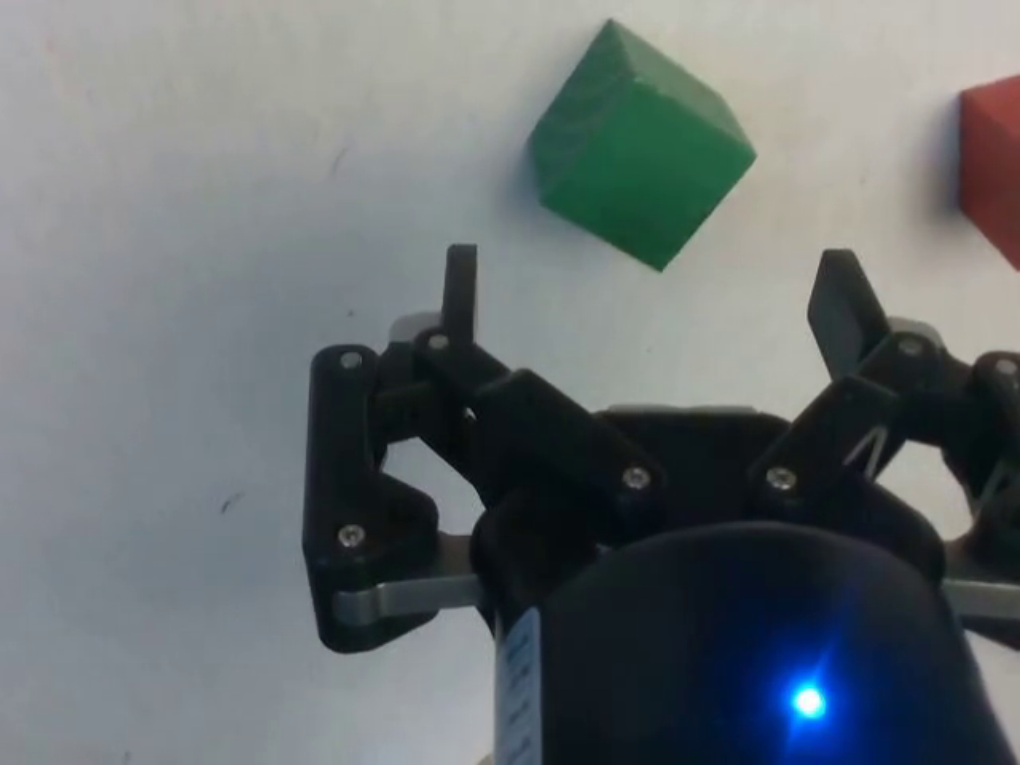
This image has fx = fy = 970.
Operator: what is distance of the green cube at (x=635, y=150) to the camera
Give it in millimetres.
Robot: 294 millimeters
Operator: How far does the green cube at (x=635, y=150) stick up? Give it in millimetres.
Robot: 53 millimeters
